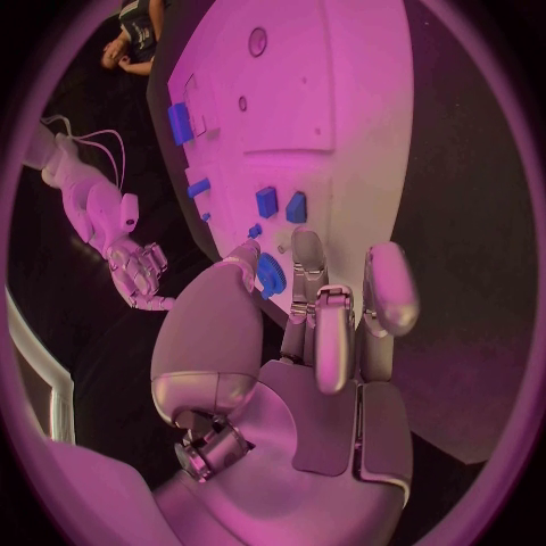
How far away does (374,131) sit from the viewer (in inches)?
2.61

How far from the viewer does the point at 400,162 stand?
0.213ft

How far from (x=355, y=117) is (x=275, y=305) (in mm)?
307

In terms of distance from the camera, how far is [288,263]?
8.36 inches

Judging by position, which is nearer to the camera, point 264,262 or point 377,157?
point 377,157

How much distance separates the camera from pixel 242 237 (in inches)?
10.22

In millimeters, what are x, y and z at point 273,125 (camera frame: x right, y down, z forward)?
(-2, -103, 110)

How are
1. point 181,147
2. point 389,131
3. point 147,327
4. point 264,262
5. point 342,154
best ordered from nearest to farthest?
1. point 389,131
2. point 342,154
3. point 264,262
4. point 181,147
5. point 147,327

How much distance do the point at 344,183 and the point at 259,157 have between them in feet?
0.306

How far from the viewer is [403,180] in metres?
0.070

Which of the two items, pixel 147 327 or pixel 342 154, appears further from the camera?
pixel 147 327

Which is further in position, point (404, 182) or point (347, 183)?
point (347, 183)

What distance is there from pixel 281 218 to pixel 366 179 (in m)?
0.093

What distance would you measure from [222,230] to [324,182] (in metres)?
0.243

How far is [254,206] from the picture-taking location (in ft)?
0.632

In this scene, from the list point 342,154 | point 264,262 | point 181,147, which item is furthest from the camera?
point 181,147

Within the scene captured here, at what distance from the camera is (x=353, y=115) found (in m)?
0.069

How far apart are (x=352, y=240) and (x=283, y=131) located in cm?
9.4

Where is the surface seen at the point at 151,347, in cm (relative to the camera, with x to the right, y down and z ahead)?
(-76.8, 36.3, 73.6)

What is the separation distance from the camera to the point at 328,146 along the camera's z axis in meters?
0.092

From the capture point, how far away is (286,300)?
0.916ft

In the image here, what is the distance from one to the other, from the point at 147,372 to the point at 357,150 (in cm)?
108.8

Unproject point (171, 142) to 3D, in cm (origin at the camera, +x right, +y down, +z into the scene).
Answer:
(-29.7, -30.0, 31.8)
